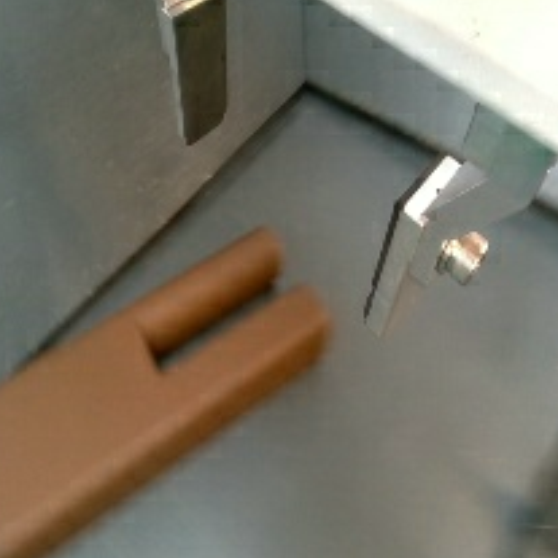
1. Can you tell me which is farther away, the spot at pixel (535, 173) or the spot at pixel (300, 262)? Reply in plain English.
That's the spot at pixel (300, 262).
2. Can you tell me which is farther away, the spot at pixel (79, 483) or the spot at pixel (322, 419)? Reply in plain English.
That's the spot at pixel (322, 419).
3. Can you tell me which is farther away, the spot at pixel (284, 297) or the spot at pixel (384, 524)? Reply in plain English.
That's the spot at pixel (284, 297).
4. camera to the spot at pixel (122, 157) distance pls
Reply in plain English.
Its depth is about 23.3 cm.
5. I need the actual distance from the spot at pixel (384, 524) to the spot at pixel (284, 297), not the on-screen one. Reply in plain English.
About 8.3 cm, straight-line.
